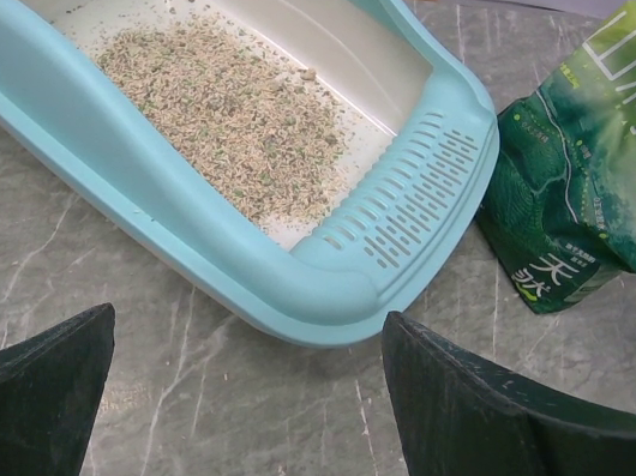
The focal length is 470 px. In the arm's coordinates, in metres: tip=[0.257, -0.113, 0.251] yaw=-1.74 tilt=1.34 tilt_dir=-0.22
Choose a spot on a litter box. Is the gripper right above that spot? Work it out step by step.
Litter box: pixel (16, 35)
Going straight down, the gripper lands at: (183, 419)
Error right in the image ~ -0.131 m
Error up in the image ~ 0.194 m
Image right, in the arm's axes = (cos(yaw), sin(yaw)) = (cos(-1.74), sin(-1.74)) = (-0.168, -0.986)
Image up, in the arm's axes = (-sin(yaw), cos(yaw)) = (0.986, -0.168)
Move = error right * image right + error up * image up = -0.131 * (-0.168, -0.986) + 0.194 * (0.986, -0.168) = (0.213, 0.097) m
New position = tip + move = (0.257, -0.113) + (0.213, 0.097) = (0.470, -0.016) m
Length of the move = sqrt(0.213**2 + 0.097**2) = 0.234 m
Lined up (within 0.02 m)? 0.234 >= 0.02, so no
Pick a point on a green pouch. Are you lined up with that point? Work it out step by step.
Green pouch: pixel (564, 215)
Going straight down, the gripper lands at: (183, 419)
Error right in the image ~ 0.288 m
Error up in the image ~ 0.159 m
Image right, in the arm's axes = (cos(yaw), sin(yaw)) = (cos(-1.74), sin(-1.74)) = (-0.168, -0.986)
Image up, in the arm's axes = (-sin(yaw), cos(yaw)) = (0.986, -0.168)
Move = error right * image right + error up * image up = 0.288 * (-0.168, -0.986) + 0.159 * (0.986, -0.168) = (0.108, -0.311) m
New position = tip + move = (0.257, -0.113) + (0.108, -0.311) = (0.365, -0.424) m
Length of the move = sqrt(0.108**2 + (-0.311)**2) = 0.329 m
Lined up (within 0.02 m)? 0.329 >= 0.02, so no
